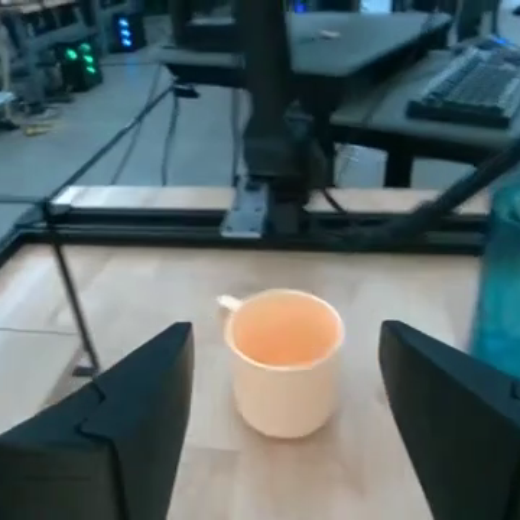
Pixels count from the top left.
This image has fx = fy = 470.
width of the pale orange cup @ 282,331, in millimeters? 75
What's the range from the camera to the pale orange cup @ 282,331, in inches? 14.8
